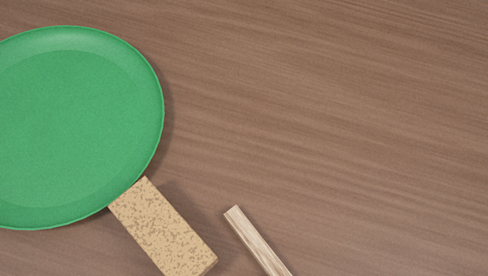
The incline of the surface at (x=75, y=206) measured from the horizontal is 20 degrees.
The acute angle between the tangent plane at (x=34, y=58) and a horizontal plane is 0 degrees.
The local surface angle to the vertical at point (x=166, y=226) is 90 degrees.
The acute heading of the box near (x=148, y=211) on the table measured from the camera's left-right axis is 46 degrees.
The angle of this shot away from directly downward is 23 degrees.
